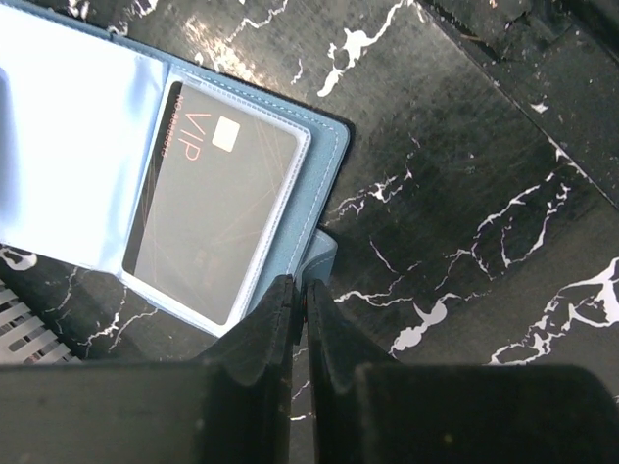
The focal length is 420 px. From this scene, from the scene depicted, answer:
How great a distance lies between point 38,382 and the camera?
32 millimetres

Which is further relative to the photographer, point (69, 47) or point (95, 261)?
point (95, 261)

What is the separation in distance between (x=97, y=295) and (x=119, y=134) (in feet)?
0.282

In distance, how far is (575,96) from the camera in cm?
14.6

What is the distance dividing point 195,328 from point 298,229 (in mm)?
78

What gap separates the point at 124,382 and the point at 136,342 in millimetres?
199

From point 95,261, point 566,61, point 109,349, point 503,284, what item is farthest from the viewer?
point 109,349

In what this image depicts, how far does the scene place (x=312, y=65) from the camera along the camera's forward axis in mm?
156

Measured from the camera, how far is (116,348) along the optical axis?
21.5 centimetres

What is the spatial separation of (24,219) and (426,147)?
0.554 feet

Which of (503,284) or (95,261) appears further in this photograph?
(95,261)

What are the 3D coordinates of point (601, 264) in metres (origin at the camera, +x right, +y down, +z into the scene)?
(0.108, 0.012, 0.155)

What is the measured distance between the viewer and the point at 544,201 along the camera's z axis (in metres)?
0.153

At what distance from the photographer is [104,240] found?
0.598 feet

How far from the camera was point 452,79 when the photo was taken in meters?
0.148

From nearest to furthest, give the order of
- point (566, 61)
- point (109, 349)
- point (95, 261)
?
point (566, 61)
point (95, 261)
point (109, 349)

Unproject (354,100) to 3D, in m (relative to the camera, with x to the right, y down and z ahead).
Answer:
(0.016, -0.048, 0.156)

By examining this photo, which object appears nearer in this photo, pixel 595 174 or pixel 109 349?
pixel 595 174

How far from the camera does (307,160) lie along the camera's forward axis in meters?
0.159

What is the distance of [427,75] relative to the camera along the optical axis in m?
0.149

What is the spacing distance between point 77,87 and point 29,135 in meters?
0.029

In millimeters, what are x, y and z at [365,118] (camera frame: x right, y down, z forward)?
(21, -42, 158)

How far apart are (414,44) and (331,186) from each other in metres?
0.058
